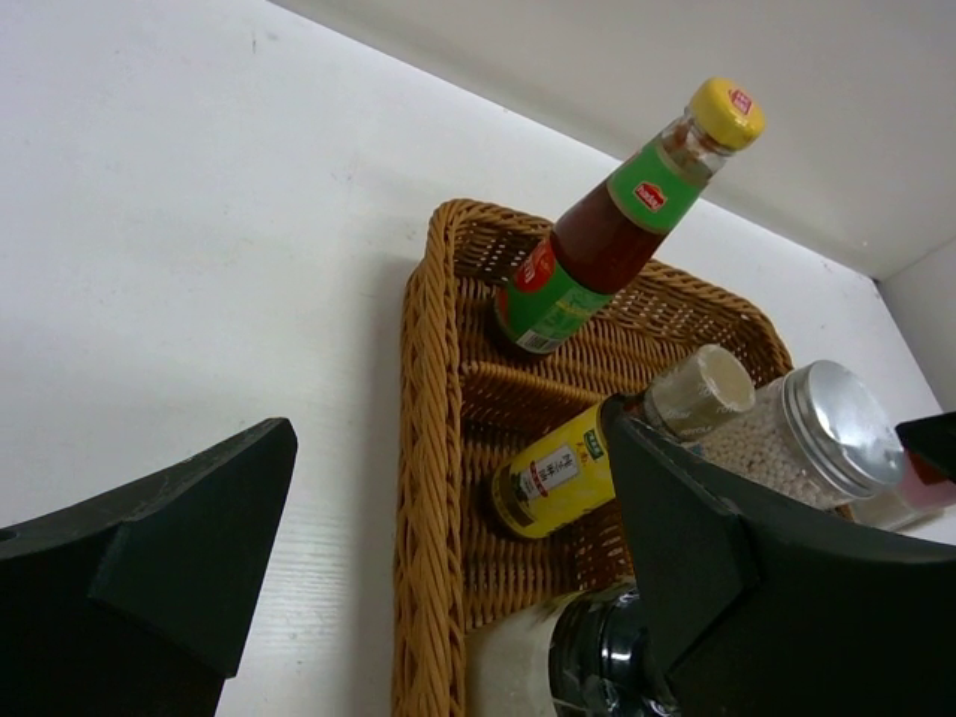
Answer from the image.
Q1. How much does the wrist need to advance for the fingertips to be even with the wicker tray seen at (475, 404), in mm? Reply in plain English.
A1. About 103 millimetres.

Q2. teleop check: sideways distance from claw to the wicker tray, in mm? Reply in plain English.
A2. That's 9 millimetres to the right.

